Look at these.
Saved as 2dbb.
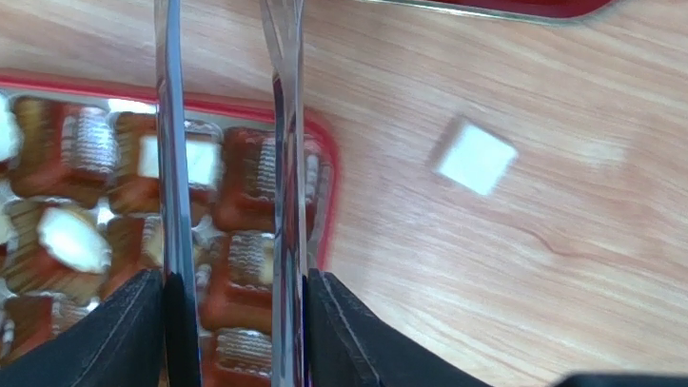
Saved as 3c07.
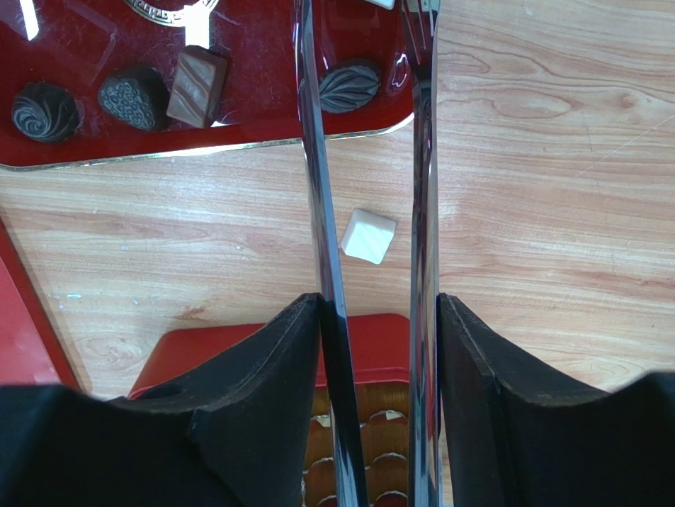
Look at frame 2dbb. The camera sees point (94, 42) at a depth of 270 mm.
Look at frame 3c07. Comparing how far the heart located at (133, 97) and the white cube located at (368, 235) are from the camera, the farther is the white cube.
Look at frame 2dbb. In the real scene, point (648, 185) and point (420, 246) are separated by 98 mm, point to point.
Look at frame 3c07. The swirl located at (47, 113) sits 235 mm from the camera.
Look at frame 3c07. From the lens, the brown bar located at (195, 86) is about 226 mm away.
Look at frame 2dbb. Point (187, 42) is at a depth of 271 mm.
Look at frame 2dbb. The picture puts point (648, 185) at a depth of 287 mm.
